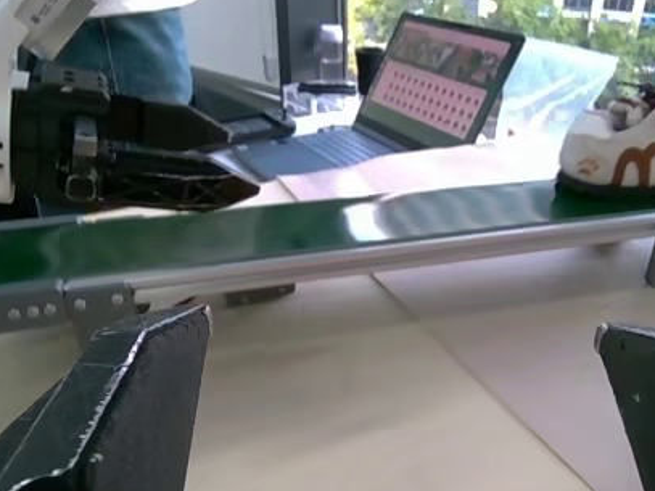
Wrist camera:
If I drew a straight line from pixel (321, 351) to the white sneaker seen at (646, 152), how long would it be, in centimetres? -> approx 30.5 cm
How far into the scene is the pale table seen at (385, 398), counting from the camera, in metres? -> Maybe 0.388 m.
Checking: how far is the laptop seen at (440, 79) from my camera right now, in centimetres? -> 97.1 cm, roughly.
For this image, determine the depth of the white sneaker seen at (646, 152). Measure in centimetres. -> Roughly 49.9 cm.
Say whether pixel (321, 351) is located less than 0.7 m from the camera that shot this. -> Yes
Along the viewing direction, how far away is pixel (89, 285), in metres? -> It's about 0.367 m away.
